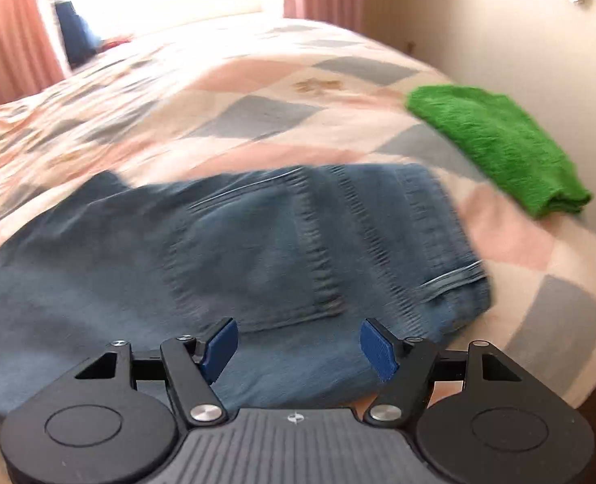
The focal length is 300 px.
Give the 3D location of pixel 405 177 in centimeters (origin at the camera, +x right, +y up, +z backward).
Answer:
(8.7, 5.3, -23.1)

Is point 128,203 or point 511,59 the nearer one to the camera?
point 128,203

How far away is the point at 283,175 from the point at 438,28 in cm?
185.5

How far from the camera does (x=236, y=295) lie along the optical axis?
202 millimetres

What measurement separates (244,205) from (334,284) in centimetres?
9.4

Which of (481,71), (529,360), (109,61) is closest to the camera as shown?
(529,360)

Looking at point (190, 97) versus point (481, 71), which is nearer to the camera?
point (190, 97)

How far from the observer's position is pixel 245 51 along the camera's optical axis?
649 millimetres

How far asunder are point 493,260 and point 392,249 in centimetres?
11.5

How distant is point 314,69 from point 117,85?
1.976 feet

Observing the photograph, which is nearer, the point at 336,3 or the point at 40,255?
the point at 40,255

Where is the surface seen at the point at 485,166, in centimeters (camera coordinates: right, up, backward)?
(23.4, 9.6, -31.6)

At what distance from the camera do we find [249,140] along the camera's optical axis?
0.369 meters

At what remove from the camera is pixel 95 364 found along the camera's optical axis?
6.9cm

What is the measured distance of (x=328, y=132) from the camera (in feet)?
1.228

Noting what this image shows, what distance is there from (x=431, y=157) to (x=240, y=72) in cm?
37.1

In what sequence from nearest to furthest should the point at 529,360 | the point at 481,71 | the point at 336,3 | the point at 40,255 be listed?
1. the point at 529,360
2. the point at 40,255
3. the point at 481,71
4. the point at 336,3

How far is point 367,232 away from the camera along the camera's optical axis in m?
0.213

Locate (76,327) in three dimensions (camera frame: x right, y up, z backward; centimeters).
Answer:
(-18.4, -6.9, -19.4)

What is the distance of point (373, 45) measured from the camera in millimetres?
711

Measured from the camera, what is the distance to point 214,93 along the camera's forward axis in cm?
45.6

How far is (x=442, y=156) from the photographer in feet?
1.108

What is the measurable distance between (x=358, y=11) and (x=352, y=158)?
188.8cm
